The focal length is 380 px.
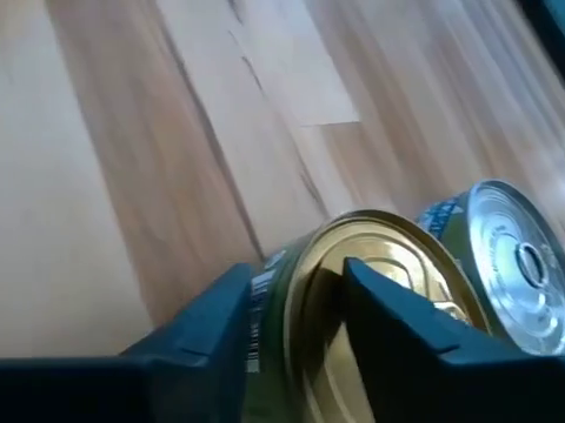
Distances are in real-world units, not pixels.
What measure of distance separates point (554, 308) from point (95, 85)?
0.637ft

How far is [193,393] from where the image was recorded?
0.163 feet

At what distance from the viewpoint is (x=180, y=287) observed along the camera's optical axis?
0.352 ft

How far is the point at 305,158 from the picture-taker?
15.2 cm

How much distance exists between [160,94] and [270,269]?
69 millimetres

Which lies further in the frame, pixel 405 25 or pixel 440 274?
pixel 405 25

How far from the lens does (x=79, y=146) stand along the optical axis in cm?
10.4

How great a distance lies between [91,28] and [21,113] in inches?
1.52

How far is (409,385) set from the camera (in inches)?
2.67

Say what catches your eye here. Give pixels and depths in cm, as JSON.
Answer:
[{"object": "gold-lidded tin", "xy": [387, 254], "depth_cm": 11.3}, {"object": "silver tin", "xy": [523, 276], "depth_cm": 15.9}]

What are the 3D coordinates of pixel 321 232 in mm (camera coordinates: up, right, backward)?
(-5, 10, -102)

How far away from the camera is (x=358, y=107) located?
0.183 m

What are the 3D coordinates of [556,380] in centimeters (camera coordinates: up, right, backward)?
(-1.7, 2.7, -3.8)

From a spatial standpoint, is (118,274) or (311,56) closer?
(118,274)

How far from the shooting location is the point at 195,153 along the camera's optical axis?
0.125 m

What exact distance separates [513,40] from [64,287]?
398 mm

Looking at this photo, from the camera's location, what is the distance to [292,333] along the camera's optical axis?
8.8 cm

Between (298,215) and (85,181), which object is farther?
(298,215)
